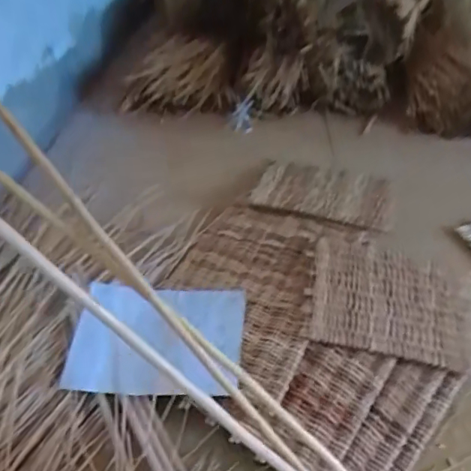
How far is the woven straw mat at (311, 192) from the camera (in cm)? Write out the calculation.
Edges: (259, 179), (391, 206)
True span ~ 32.3 cm
Span in pixels = sqrt((391 - 259)**2 + (206 - 179)**2) = 135 px
Focal length ~ 490 px
Distance from the camera = focal length * true span / span in pixels = 490 * 32.3 / 135 = 117.2 cm
